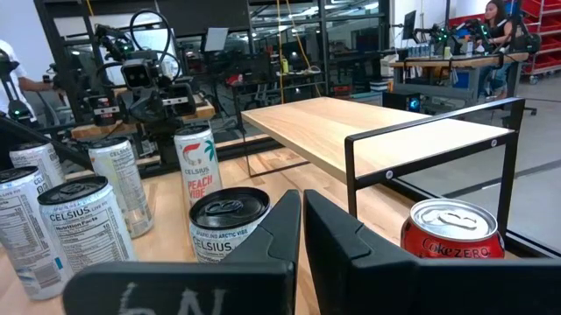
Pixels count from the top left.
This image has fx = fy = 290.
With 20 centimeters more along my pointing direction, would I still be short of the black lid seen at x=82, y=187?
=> no
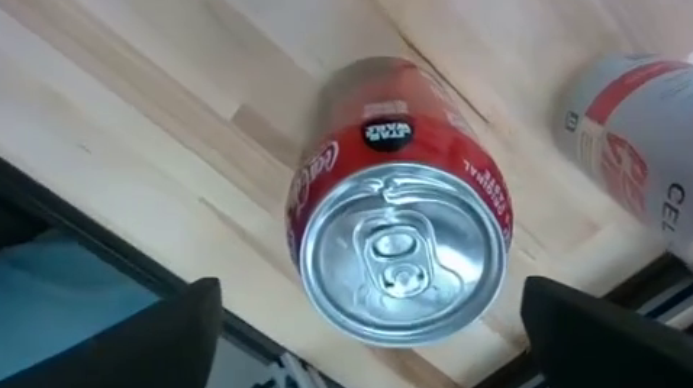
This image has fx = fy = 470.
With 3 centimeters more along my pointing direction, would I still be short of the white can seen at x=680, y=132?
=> yes
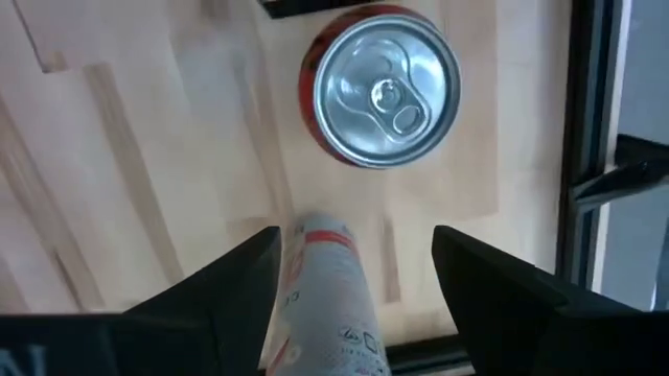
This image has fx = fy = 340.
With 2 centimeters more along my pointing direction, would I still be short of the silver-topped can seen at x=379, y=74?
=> yes
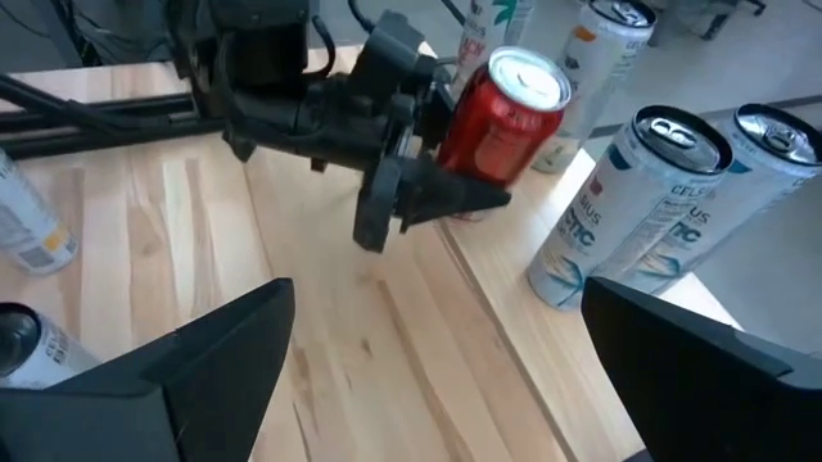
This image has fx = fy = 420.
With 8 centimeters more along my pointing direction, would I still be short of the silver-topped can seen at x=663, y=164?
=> yes
